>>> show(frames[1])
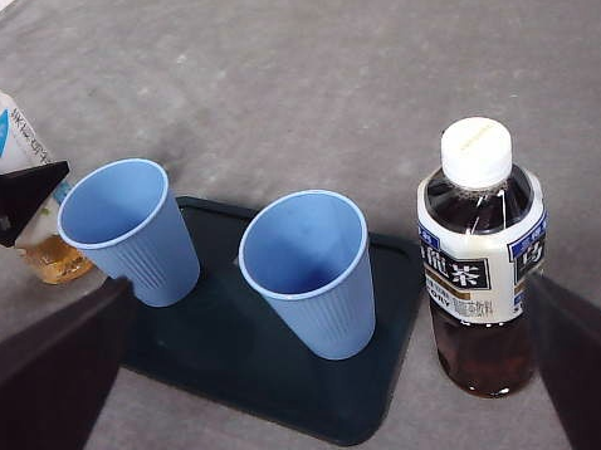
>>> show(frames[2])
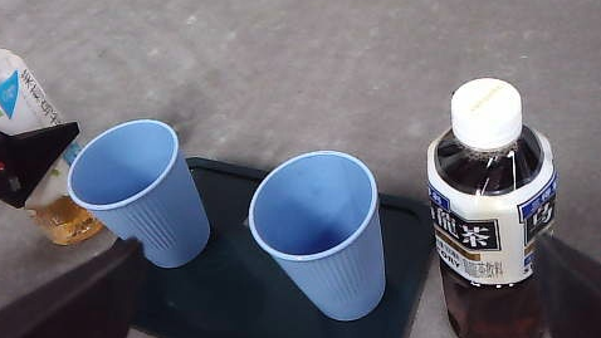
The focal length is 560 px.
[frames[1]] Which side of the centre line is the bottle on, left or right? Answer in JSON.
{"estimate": "right"}

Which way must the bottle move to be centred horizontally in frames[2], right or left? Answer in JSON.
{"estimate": "left"}

